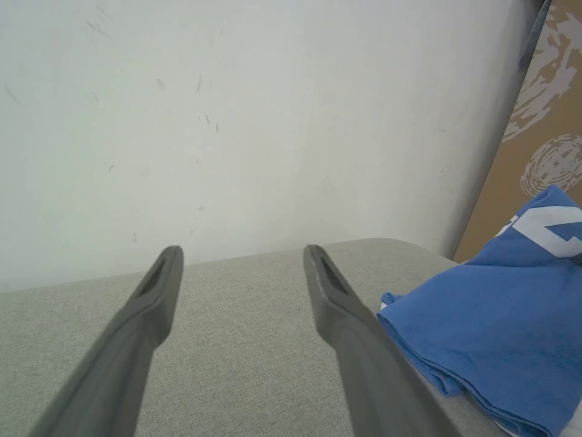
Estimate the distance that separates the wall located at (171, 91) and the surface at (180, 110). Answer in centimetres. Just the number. 3.2
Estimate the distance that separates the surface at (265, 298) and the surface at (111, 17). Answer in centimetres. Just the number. 42.6
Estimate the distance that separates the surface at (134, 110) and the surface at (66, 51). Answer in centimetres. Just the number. 11.1
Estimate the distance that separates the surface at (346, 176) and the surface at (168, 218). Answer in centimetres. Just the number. 41.8
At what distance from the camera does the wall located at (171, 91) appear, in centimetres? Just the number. 44.3
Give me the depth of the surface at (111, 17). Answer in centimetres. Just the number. 36.4
